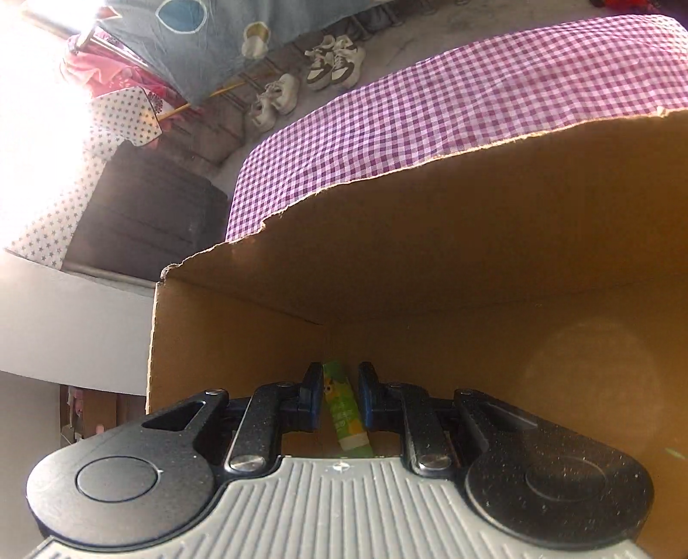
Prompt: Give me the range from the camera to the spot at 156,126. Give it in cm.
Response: Roughly 85.8 cm.

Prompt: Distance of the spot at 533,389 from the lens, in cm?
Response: The spot at 533,389 sits about 12.0 cm away.

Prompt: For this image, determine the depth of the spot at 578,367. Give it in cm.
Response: 11.0 cm or so.

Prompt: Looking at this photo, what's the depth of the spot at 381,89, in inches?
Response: Its depth is about 8.8 in.

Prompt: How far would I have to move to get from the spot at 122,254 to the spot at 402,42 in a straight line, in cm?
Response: Best guess: 114.6 cm.

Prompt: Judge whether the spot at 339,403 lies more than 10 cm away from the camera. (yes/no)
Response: Yes.

